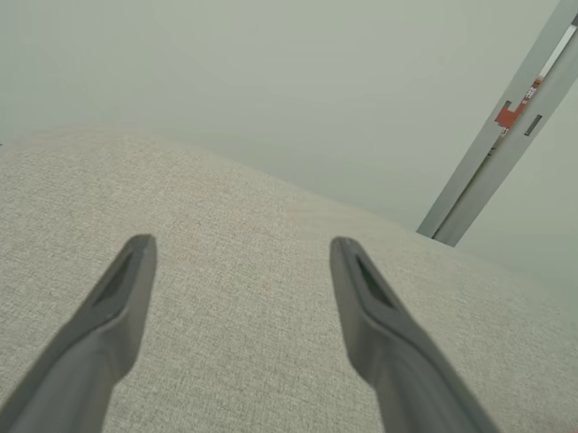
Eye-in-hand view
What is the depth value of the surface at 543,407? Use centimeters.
30.7 cm
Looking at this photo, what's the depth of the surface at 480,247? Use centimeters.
82.9 cm
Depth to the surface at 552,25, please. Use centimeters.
66.7 cm
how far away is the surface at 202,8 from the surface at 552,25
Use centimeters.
52.1 cm
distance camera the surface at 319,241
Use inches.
15.2 in
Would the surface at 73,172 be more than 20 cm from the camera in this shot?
Yes
